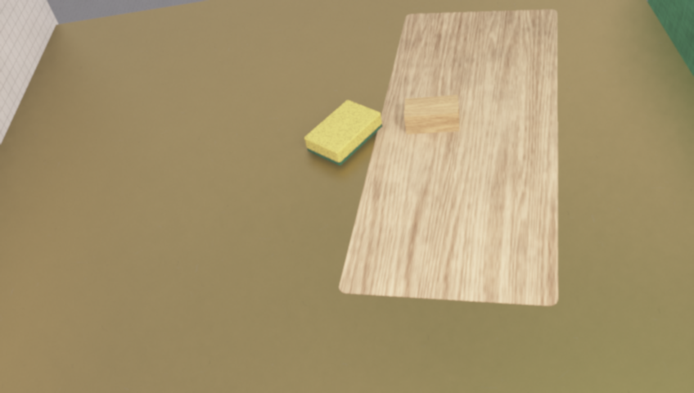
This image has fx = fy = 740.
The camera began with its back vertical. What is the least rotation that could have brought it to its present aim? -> 44°
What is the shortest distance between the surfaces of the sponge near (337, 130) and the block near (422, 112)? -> 39 millimeters
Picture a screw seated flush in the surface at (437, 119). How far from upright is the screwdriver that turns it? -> 90°
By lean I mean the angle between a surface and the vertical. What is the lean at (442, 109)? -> 90°
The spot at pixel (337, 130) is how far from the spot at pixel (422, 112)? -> 133 millimeters
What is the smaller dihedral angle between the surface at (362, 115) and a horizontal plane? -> 0°
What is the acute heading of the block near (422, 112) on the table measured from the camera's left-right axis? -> 5°
